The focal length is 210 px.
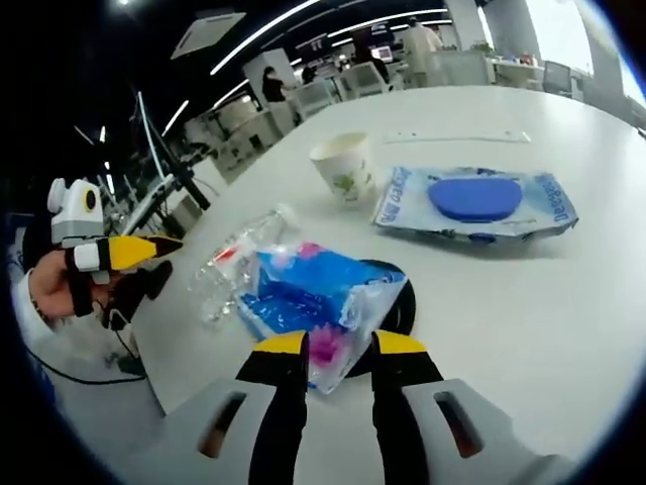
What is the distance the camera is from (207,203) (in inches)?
23.67

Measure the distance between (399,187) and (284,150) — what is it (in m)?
0.487

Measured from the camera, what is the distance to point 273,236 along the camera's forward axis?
0.244 meters

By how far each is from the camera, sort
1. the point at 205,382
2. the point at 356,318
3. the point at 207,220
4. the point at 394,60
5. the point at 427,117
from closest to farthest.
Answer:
the point at 356,318 < the point at 205,382 < the point at 427,117 < the point at 207,220 < the point at 394,60

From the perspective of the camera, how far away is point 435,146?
31.0 cm

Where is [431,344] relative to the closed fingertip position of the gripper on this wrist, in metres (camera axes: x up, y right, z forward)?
(-0.022, 0.059, 0.000)

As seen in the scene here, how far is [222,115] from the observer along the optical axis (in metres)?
4.057

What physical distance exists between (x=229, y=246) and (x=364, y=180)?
0.171m

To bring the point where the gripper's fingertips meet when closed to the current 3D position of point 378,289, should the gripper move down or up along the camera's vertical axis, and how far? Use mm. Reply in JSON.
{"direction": "up", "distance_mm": 26}

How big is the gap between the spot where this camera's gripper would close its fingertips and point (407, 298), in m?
0.056

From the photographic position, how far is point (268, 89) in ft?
8.897

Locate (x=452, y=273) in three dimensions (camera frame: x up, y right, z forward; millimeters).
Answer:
(-31, 100, 159)

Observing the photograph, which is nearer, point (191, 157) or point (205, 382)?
point (205, 382)

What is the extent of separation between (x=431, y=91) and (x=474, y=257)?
763 mm

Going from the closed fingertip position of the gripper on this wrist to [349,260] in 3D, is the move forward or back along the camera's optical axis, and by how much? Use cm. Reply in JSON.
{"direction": "forward", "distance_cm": 6.2}

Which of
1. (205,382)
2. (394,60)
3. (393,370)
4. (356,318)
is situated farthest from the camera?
(394,60)

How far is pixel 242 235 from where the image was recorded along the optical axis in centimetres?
22.3

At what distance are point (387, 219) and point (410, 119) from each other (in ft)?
1.204

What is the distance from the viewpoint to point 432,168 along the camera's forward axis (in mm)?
246

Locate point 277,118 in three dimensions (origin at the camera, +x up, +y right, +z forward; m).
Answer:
(1.946, -0.940, 3.076)

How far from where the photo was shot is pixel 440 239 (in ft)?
0.614

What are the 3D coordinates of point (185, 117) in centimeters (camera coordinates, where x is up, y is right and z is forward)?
(288.5, -361.9, 366.1)

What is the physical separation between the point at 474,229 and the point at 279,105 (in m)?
3.585

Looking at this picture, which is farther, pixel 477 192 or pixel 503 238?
pixel 477 192

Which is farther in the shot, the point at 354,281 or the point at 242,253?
the point at 242,253

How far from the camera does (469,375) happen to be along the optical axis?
99 mm

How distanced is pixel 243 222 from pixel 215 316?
7.47 inches
